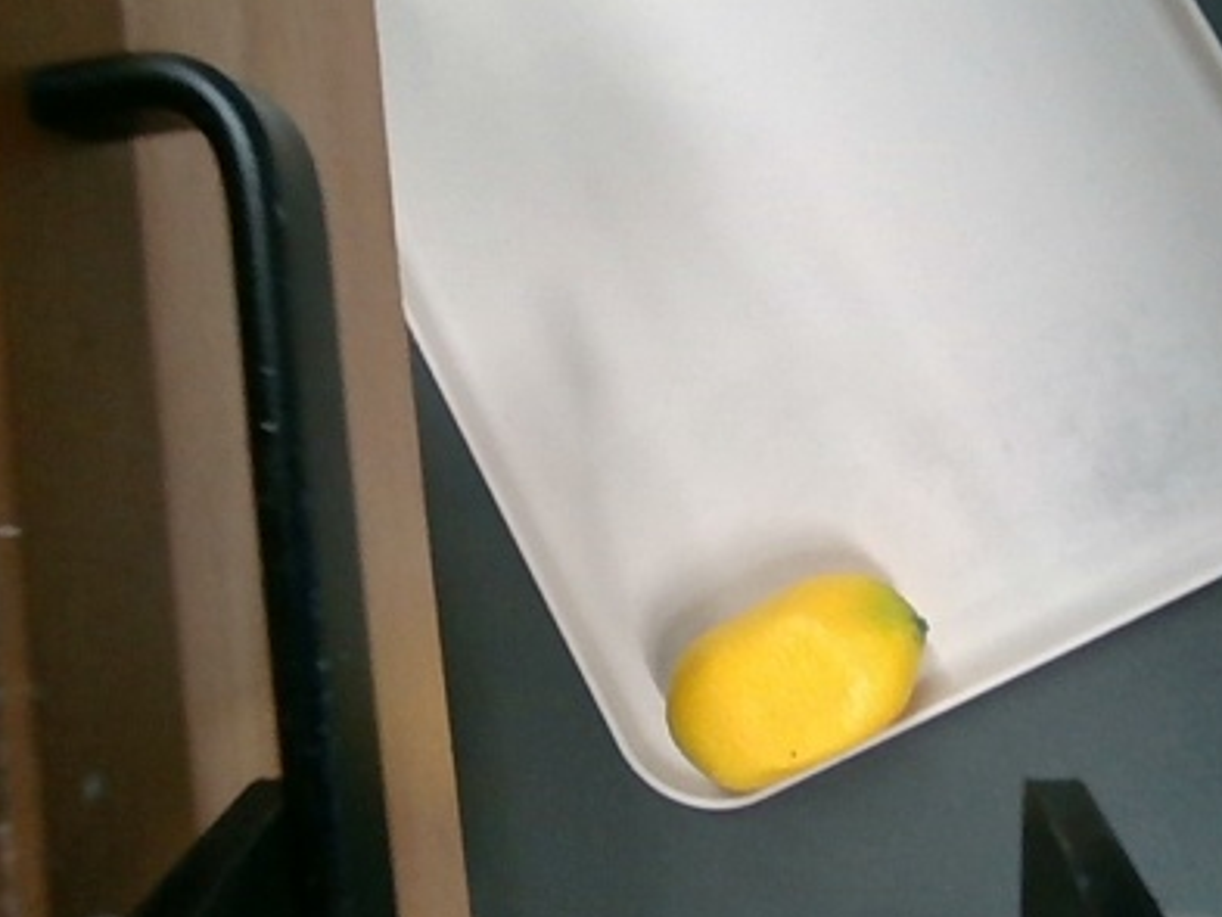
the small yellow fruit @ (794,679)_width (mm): 51
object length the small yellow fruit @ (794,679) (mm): 81
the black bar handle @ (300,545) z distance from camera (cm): 13
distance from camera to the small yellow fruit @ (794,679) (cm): 35
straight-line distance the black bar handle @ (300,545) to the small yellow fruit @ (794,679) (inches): 9
